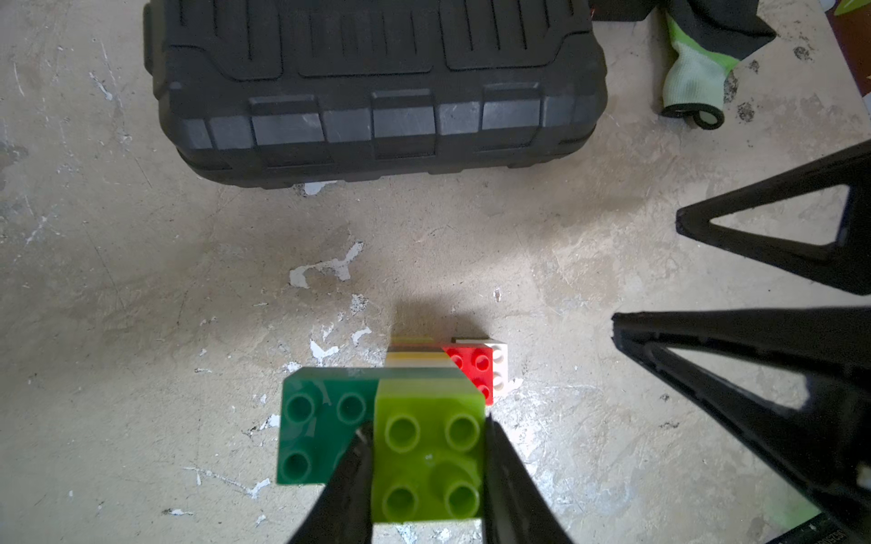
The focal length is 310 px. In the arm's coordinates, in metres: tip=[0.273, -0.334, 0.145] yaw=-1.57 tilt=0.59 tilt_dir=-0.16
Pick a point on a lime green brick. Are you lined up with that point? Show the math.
Lime green brick: at (428, 461)
Going straight down, the gripper lands at: (432, 439)
Offset right in the image ~ -0.002 m
Offset up in the image ~ 0.000 m
Image right, in the arm's axes = (cos(yaw), sin(yaw)) = (cos(-1.57), sin(-1.57)) = (0.001, -1.000)
Image up, in the arm's axes = (-sin(yaw), cos(yaw)) = (1.000, 0.001)
Move = offset right * image right + offset up * image up = -0.002 * (0.001, -1.000) + 0.000 * (1.000, 0.001) = (0.000, 0.002) m
Goal = tip + move = (0.273, -0.334) + (0.000, 0.002) = (0.273, -0.332) m
Distance to move = sqrt(0.000**2 + 0.002**2) = 0.002 m
Lined up (within 0.02 m)? 0.002 < 0.02, so yes
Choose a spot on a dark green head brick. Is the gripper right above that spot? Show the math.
Dark green head brick: at (320, 423)
Going straight down, the gripper lands at: (432, 439)
Offset right in the image ~ -0.036 m
Offset up in the image ~ 0.003 m
Image right, in the arm's axes = (cos(yaw), sin(yaw)) = (cos(-1.57), sin(-1.57)) = (0.001, -1.000)
Image up, in the arm's axes = (-sin(yaw), cos(yaw)) = (1.000, 0.001)
Move = offset right * image right + offset up * image up = -0.036 * (0.001, -1.000) + 0.003 * (1.000, 0.001) = (0.003, 0.036) m
Goal = tip + move = (0.273, -0.334) + (0.003, 0.036) = (0.276, -0.298) m
Distance to move = sqrt(0.003**2 + 0.036**2) = 0.036 m
Lined up (within 0.02 m)? 0.036 >= 0.02, so no
